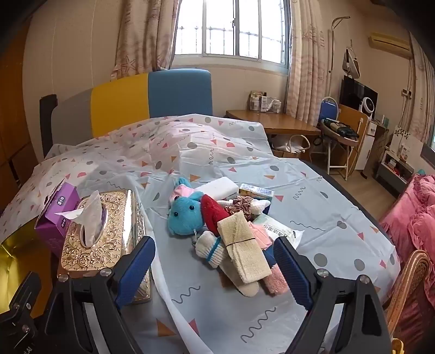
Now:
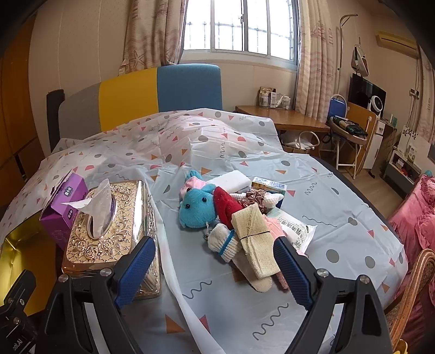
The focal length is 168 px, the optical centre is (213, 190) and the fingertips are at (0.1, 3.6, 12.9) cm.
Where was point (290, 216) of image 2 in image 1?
[277, 222]
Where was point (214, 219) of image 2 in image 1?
[202, 226]
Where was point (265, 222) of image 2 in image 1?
[250, 230]
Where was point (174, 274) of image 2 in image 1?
[164, 279]
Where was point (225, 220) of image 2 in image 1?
[212, 228]
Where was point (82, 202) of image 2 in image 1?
[74, 212]
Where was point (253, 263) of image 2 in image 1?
[238, 269]
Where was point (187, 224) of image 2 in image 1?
[176, 231]
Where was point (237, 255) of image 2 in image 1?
[224, 261]
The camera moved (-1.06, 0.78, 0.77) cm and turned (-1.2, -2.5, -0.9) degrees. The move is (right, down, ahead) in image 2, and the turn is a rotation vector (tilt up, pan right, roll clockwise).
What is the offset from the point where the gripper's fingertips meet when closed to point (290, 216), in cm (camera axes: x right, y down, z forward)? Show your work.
Same point in image 1: (277, 222)
Lens distortion: small
Without the rotation = (277, 222) rotated by (1.2, 2.5, 0.9) degrees = (285, 220)
Disparity in x = 285 − 290 = -5 px, too small to triangulate
Depth by eye ≈ 28.9 cm
Right of the camera ≈ 14.4 cm
Down from the camera ≈ 5.0 cm
Offset = (right, down, depth) − fingertips = (14.4, 5.0, 28.9) − (0.1, 3.6, 12.9) = (14.3, 1.4, 16.0) cm
Is that point where the fingertips would close? no
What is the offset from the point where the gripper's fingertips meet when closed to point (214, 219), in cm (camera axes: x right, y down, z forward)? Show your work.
Same point in image 1: (202, 226)
Lens distortion: small
Without the rotation = (202, 226) rotated by (1.2, 2.5, 0.9) degrees = (209, 222)
Disparity in x = 209 − 214 = -5 px, too small to triangulate
Depth by eye ≈ 29.9 cm
Right of the camera ≈ 0.1 cm
Down from the camera ≈ 5.3 cm
Offset = (right, down, depth) − fingertips = (0.1, 5.3, 29.9) − (0.1, 3.6, 12.9) = (0.0, 1.7, 17.0) cm
Is that point where the fingertips would close? no
